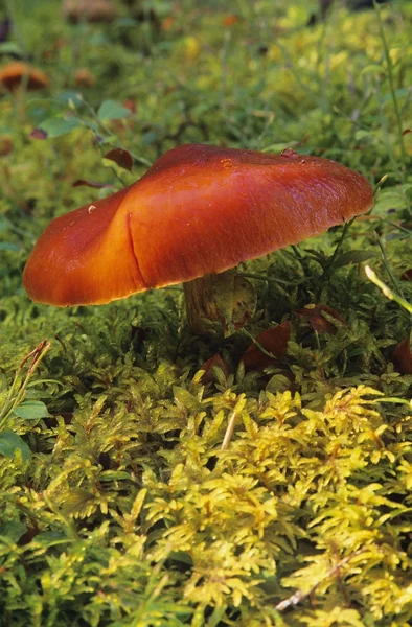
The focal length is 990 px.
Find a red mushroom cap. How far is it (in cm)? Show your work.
Location: (190, 223)
Edges: (24, 273), (360, 176)
Size in the image = √((360 - 24)² + (273 - 176)²) = 350 px
Physical size ≈ 7.8 cm
Distance = focal length × physical size / size in the image = 990 × 7.8 / 350 = 22.1 cm
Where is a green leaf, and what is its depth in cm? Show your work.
Location: (353, 257)
Edges: (334, 262), (378, 253)
Size in the image = √((378 - 334)² + (262 - 253)²) = 45 px
Physical size ≈ 1.2 cm
Distance = focal length × physical size / size in the image = 990 × 1.2 / 45 = 26.4 cm
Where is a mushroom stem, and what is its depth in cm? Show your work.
Location: (219, 303)
Edges: (186, 314), (254, 292)
Size in the image = √((254 - 186)² + (314 - 292)²) = 71 px
Physical size ≈ 1.8 cm
Distance = focal length × physical size / size in the image = 990 × 1.8 / 71 = 25.1 cm
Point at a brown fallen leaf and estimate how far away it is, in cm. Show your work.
Location: (269, 345)
Edges: (246, 368), (291, 325)
Size in the image = √((291 - 246)² + (368 - 325)²) = 62 px
Physical size ≈ 1.5 cm
Distance = focal length × physical size / size in the image = 990 × 1.5 / 62 = 24.0 cm
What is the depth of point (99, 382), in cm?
25.3
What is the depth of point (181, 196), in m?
0.22
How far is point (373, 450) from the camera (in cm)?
22.0
